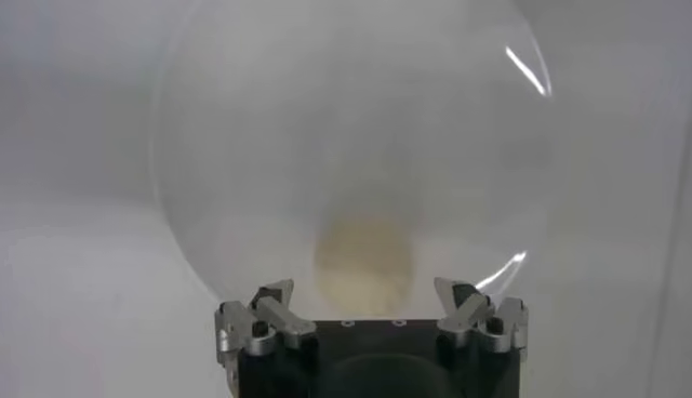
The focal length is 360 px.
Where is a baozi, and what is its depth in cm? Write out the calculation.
Position in the image: (364, 262)
Edge pixels: (314, 264), (413, 264)
Size in pixels = 413 − 314 = 99 px
True size ≈ 8.4 cm
Distance from the camera = focal length × true size ÷ size in pixels = 360 × 8.4 ÷ 99 = 30.5 cm
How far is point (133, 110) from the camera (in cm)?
24.6
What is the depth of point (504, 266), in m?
0.32
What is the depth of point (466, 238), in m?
0.31
